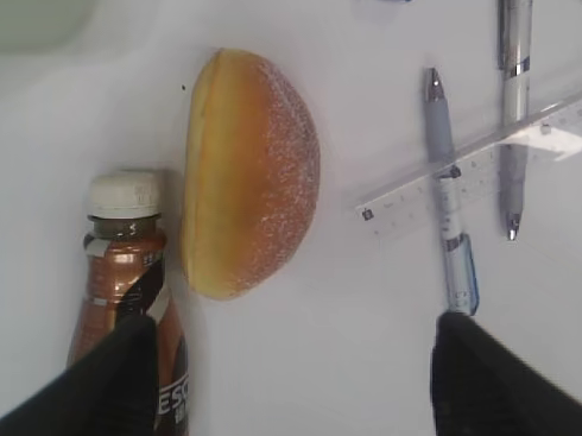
> How far away from the viewer does the bottle sit (mm)?
The bottle sits 264 millimetres from the camera.
> Edge to edge, how wide is the bun (mm)?
The span of the bun from edge to edge is 59 millimetres.
> How long is the bun, as best you can tell (mm)?
The actual length of the bun is close to 105 millimetres.
> Measure the bun at (251, 174) to the bottle at (132, 280), straight line. (in mm)
The direct distance between the bun and the bottle works out to 75 millimetres.
